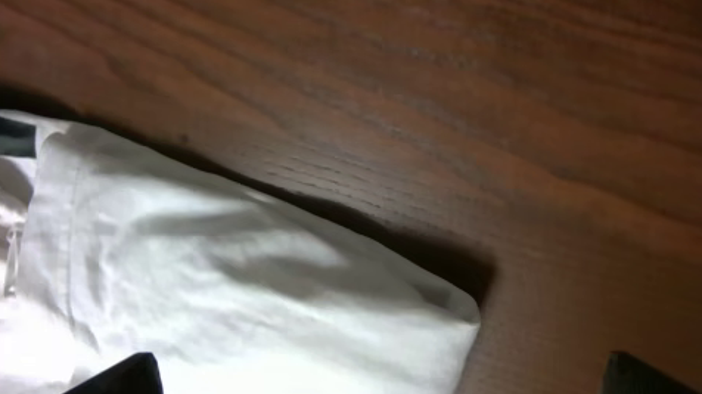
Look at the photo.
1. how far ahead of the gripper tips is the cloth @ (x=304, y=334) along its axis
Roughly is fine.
Roughly 12 centimeters
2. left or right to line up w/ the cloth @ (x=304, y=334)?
Left
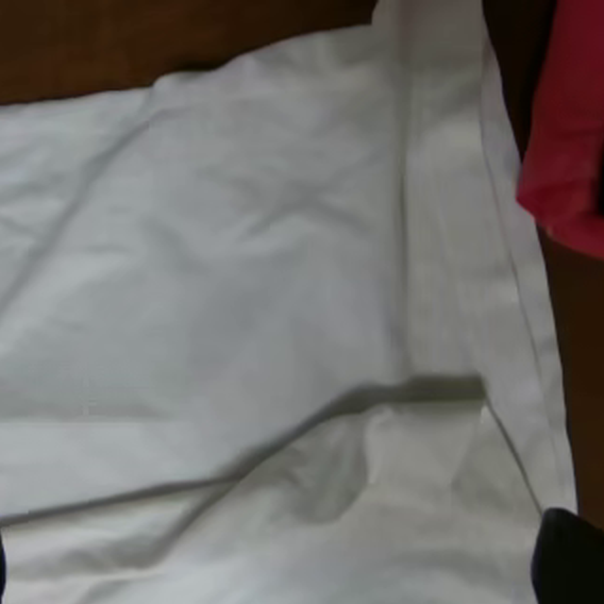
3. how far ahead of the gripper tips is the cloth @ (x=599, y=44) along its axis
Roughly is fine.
Roughly 19 centimeters
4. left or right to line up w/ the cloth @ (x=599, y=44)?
Right
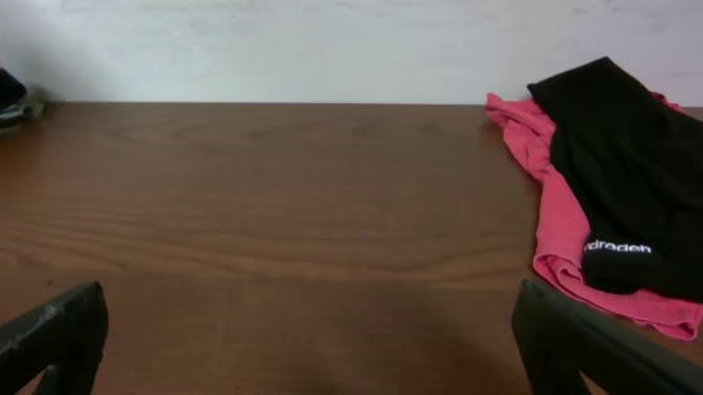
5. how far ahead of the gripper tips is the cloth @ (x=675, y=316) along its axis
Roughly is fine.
Roughly 13 centimeters
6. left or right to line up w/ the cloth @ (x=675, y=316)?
Right
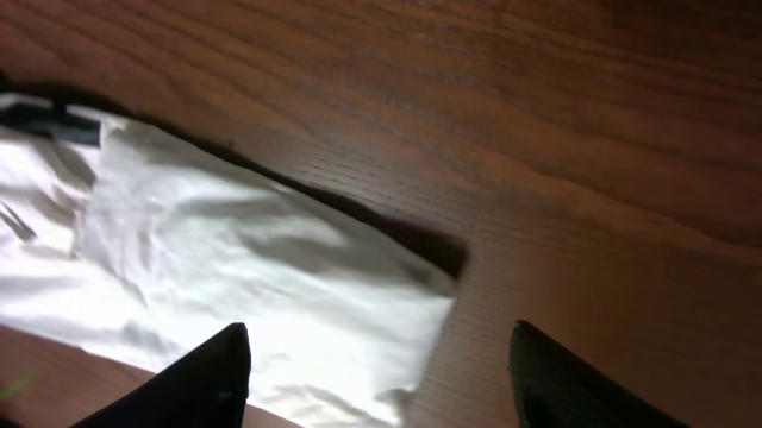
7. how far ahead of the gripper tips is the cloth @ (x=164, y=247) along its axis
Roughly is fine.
Roughly 15 centimeters
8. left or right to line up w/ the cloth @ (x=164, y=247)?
Left
